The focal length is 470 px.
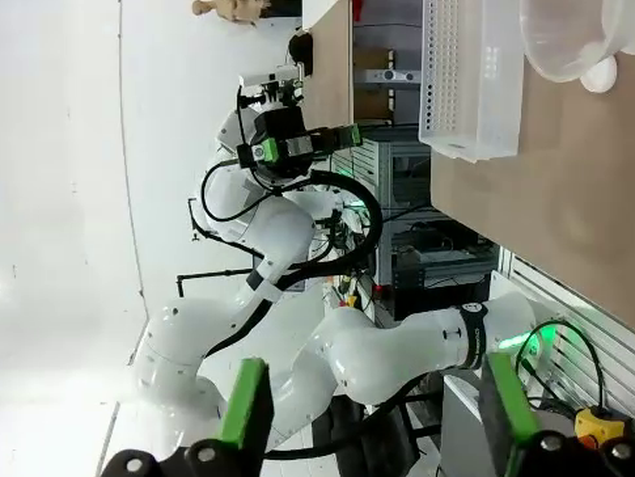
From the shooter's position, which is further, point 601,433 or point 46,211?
point 46,211

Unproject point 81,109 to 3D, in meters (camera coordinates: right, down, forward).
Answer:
(-2.349, -1.275, 4.205)

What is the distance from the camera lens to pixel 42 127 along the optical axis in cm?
412.2

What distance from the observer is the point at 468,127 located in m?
0.765

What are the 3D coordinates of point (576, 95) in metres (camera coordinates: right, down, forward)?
(0.305, -0.174, 0.489)

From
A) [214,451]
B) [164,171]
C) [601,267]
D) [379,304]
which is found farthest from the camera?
[164,171]

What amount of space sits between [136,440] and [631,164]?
3.781 meters

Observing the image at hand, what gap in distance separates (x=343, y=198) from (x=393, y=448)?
125.9 cm

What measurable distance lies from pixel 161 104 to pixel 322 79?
114.25 inches

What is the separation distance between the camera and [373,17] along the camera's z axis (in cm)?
340.1

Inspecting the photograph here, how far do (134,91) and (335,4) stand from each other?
3257mm

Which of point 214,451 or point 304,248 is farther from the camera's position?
point 304,248

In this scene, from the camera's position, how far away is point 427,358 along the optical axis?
0.767m

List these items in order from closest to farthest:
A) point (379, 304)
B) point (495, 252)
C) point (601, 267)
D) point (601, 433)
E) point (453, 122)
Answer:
point (601, 267) < point (601, 433) < point (453, 122) < point (379, 304) < point (495, 252)

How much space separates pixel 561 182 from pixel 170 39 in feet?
14.798

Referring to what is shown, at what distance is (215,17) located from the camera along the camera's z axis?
4.276 m

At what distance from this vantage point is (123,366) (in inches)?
171.30

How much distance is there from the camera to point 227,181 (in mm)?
643

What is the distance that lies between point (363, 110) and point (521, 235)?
10.284 ft

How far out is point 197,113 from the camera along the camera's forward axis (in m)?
4.567

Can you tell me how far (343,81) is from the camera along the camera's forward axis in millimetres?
1693

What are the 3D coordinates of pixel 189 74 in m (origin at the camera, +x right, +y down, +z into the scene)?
(-1.287, -1.622, 4.414)

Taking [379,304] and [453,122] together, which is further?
[379,304]
